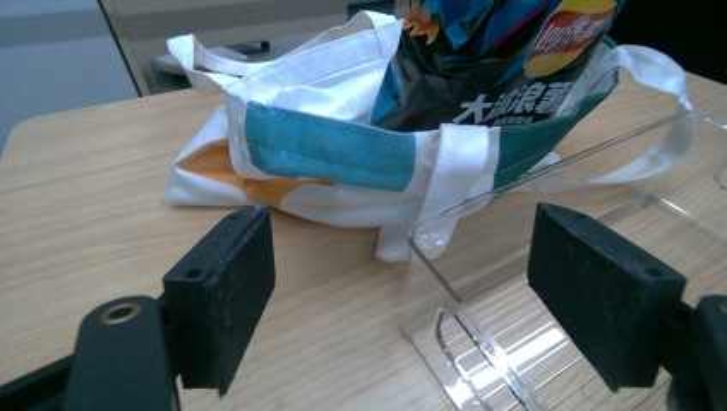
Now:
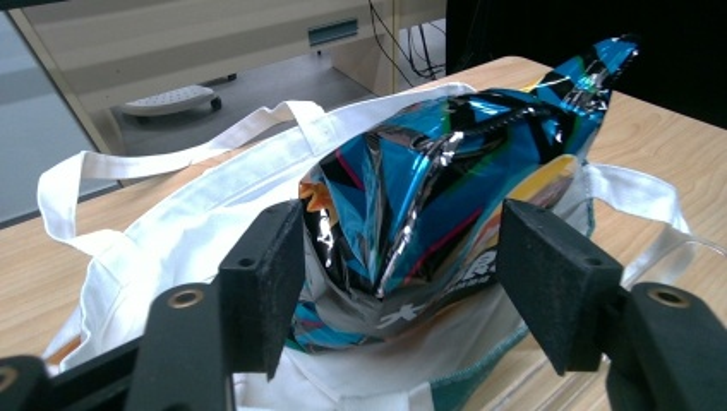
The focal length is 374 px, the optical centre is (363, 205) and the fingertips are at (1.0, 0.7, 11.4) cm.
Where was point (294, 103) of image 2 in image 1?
[371, 13]
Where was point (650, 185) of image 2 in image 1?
[665, 64]
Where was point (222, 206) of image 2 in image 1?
[306, 85]
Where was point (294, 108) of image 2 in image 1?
[371, 16]
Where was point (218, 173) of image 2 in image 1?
[306, 56]
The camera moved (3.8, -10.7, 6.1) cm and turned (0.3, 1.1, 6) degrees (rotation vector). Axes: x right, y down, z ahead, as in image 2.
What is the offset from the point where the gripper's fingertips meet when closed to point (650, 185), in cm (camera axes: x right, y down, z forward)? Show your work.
Match in image 1: (665, 64)
Lens distortion: small
Without the rotation = (665, 64) rotated by (-0.3, -1.1, -6) degrees = (637, 38)
Shift in y = 38 − 185 = -147 px
Pixels from centre = 38 − 205 = -167 px
Depth = (focal length × move down − pixels from centre × move ahead) / shift = (374 × (-10.7) − (-167) × 6.1) / (-147) = (-4001.8 − (-1018.7)) / (-147) = -2983.1 / (-147) = 20.3 cm
Right of the camera ≈ 15.8 cm
Down from the camera ≈ -1.1 cm
From the fingertips = (right, down, depth) − fingertips = (15.8, -1.1, 20.3) − (1.0, 0.7, 11.4) = (14.8, -1.8, 8.9) cm
If I closed now, would that point be between the fingertips? no
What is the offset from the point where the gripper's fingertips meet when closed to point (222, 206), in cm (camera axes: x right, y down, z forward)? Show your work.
Match in image 1: (306, 85)
Lens distortion: small
Without the rotation = (306, 85) rotated by (-0.3, -1.1, -6) degrees = (287, 94)
Shift in y = 94 − 206 = -112 px
Pixels from centre = 94 − 205 = -111 px
Depth = (focal length × move down − pixels from centre × move ahead) / shift = (374 × (-10.7) − (-111) × 6.1) / (-112) = (-4001.8 − (-677.1)) / (-112) = -3324.7 / (-112) = 29.7 cm
Right of the camera ≈ -11.3 cm
Down from the camera ≈ 0.0 cm
From the fingertips = (right, down, depth) − fingertips = (-11.3, 0.0, 29.7) − (1.0, 0.7, 11.4) = (-12.3, -0.7, 18.3) cm
If I closed now, would that point be between the fingertips? no
